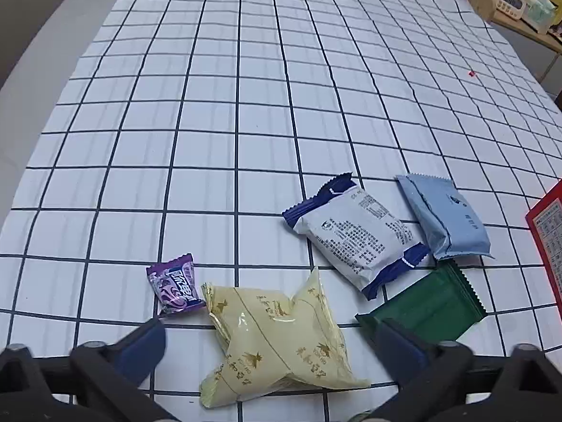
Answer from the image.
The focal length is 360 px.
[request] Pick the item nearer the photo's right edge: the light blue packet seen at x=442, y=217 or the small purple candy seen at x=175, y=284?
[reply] the light blue packet
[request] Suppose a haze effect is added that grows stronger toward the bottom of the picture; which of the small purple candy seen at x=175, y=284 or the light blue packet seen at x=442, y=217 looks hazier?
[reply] the small purple candy
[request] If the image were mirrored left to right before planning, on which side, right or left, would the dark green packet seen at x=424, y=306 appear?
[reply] left
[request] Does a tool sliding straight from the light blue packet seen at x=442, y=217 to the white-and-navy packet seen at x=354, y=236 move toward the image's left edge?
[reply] yes
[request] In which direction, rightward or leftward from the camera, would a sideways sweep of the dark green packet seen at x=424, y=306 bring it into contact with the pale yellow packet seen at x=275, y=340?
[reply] leftward
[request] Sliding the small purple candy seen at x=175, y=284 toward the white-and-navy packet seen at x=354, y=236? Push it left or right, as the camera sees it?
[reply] right
